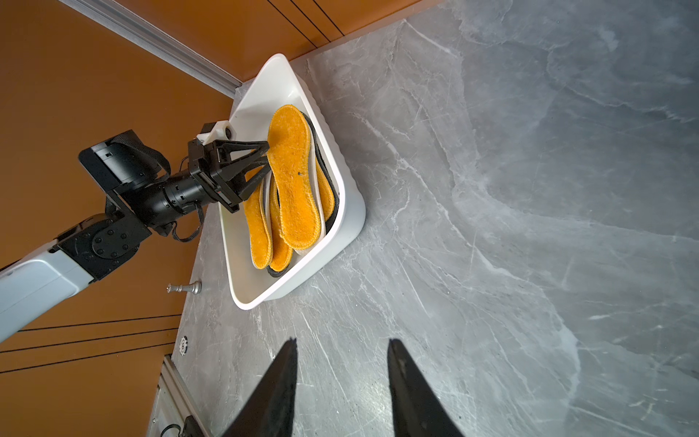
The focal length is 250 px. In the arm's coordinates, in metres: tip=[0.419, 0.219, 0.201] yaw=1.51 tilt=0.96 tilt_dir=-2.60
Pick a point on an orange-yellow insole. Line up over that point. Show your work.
Orange-yellow insole: pixel (289, 131)
Where the gripper would land: (466, 316)
Offset right in the picture ≈ -0.218 m
Offset up in the picture ≈ 0.251 m
Picture right, in the arm's axes = (cos(yaw), sin(yaw)) = (cos(1.51), sin(1.51)) = (0.061, 0.998)
Picture up, in the arm's axes = (-sin(yaw), cos(yaw)) = (-0.998, 0.061)
Move = offset right × picture right + offset up × picture up = -0.218 × (0.061, 0.998) + 0.251 × (-0.998, 0.061) = (-0.264, -0.202) m
Target = tip + move = (0.419, 0.219) + (-0.264, -0.202) = (0.155, 0.017) m
Length of the move = √((-0.264)² + (-0.202)²) = 0.332 m
Lined up before moving (within 0.02 m)? 0.332 ≥ 0.02, so no
